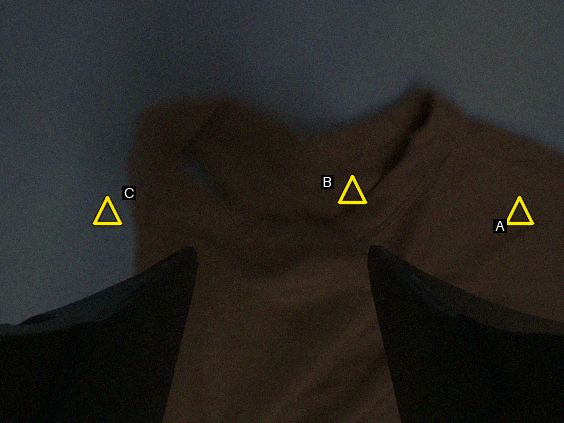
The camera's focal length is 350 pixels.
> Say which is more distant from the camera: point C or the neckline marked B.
The neckline marked B
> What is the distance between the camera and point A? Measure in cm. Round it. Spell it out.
Twenty-four centimetres
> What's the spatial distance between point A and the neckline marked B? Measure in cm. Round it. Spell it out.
Thirteen centimetres
